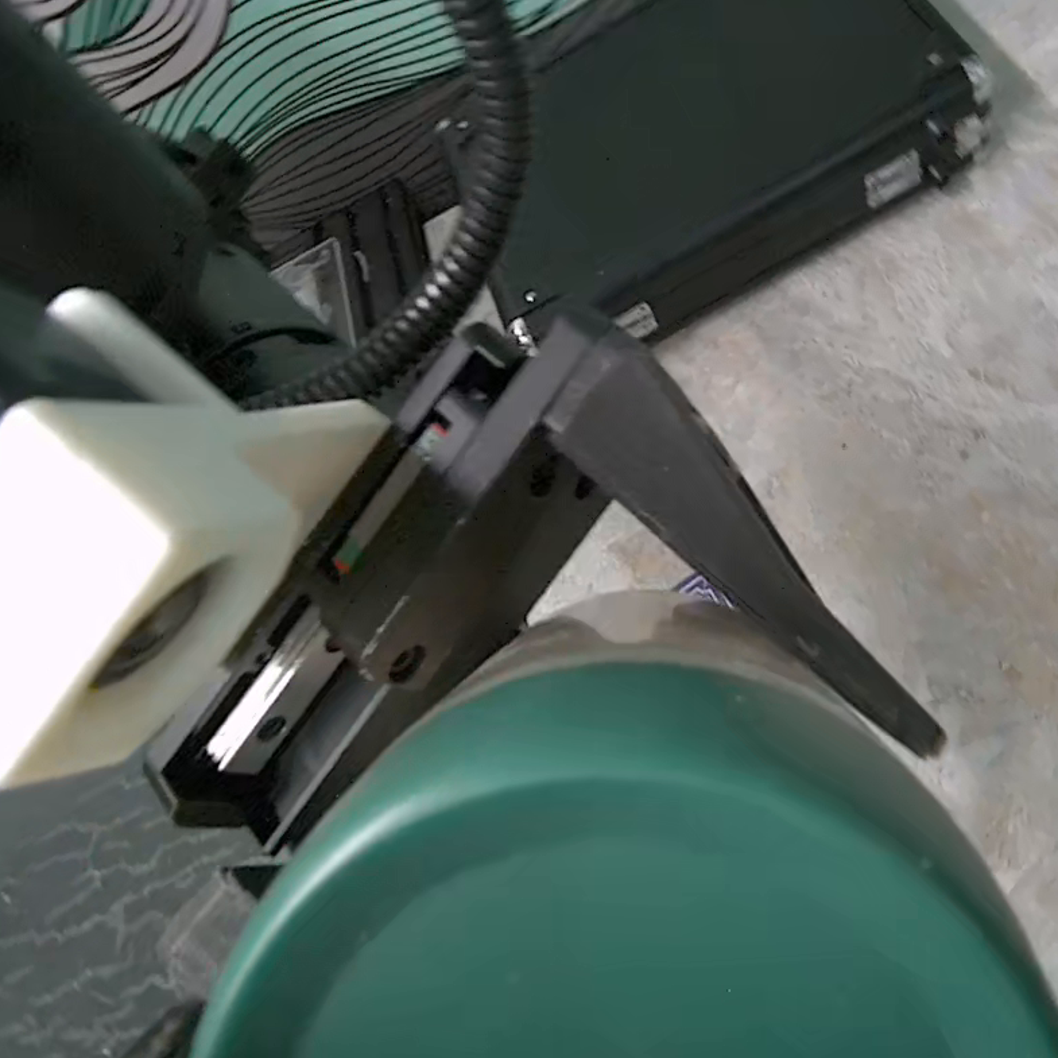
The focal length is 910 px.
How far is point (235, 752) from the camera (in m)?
0.161
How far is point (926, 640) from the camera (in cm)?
44.2
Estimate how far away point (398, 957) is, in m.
0.077
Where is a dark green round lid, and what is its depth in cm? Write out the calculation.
Position in the image: (635, 1050)
Opposite edges: (211, 1006), (1050, 1002)
Size in pixels = sqrt((1050 - 211)^2 + (1006 - 1002)^2) = 839 px
Actual size ≈ 7.1 cm
Distance from the camera = focal length * actual size / size in pixels = 910 * 7.1 / 839 = 7.7 cm
